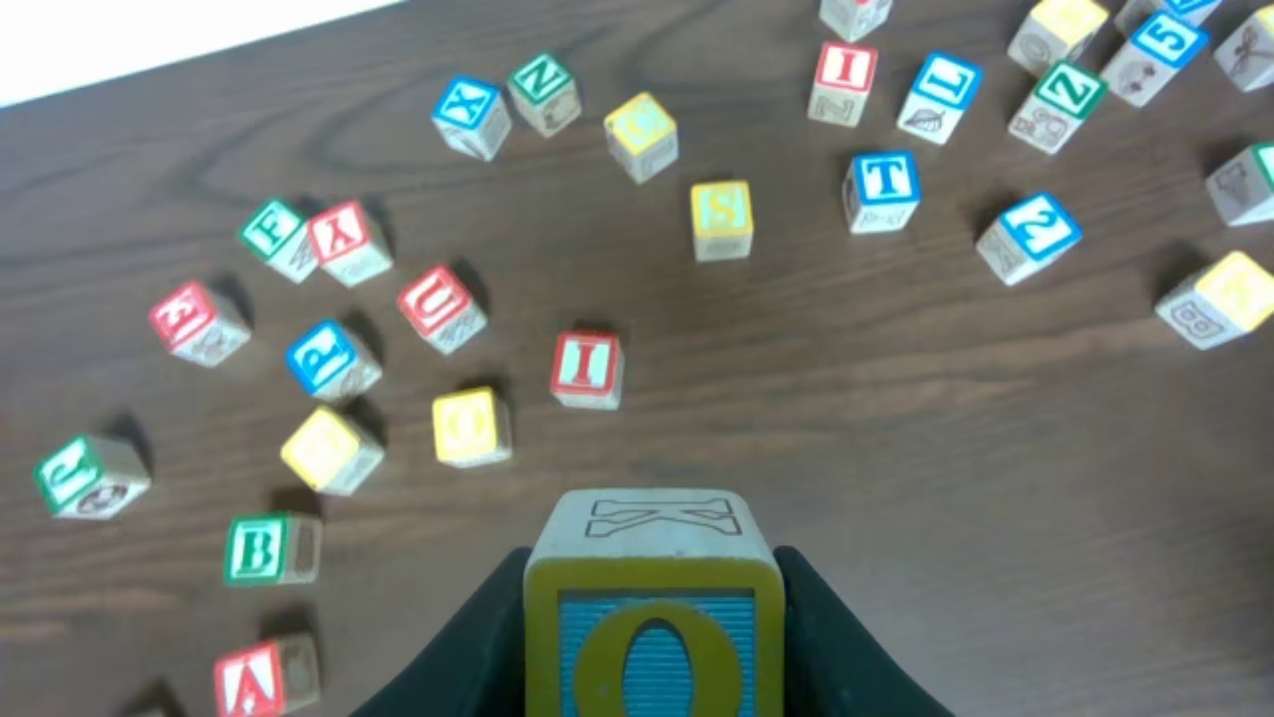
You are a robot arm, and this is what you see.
> Suppose the picture is spun 180°: on which side of the green-marked cube at x=275, y=538 does the wooden cube at x=651, y=584 land, left or right? Return JSON.
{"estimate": "left"}
> Reading this image like a line of Arabic text, which would you reach first, the yellow-faced cube at x=333, y=455 or the wooden cube at x=651, y=584? Return JSON.
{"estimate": "the wooden cube"}
